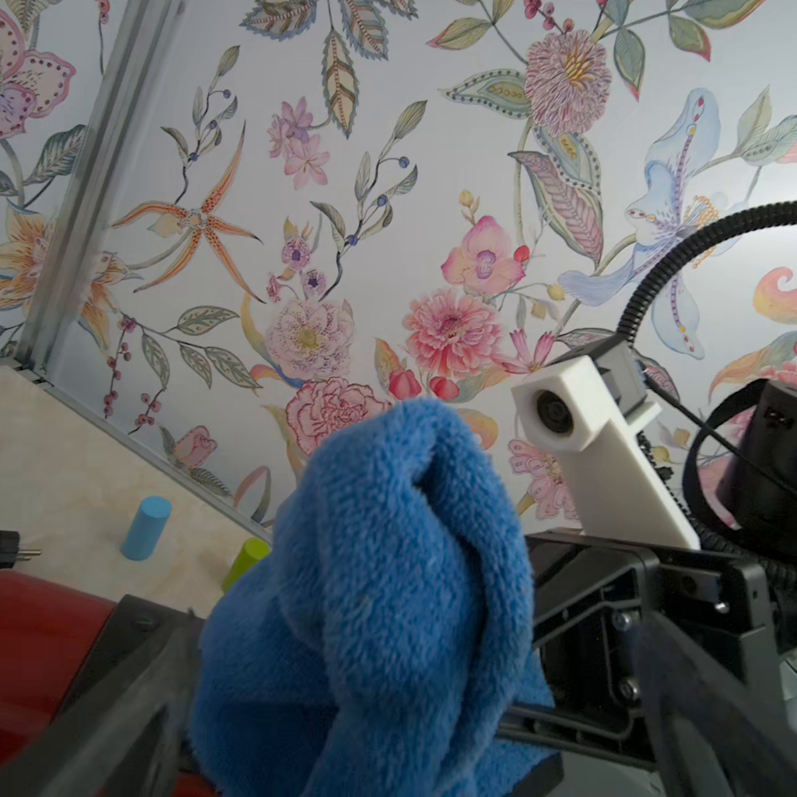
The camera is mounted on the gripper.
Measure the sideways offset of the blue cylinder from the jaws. 10.5 in to the left
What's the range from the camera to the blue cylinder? 17.6 in
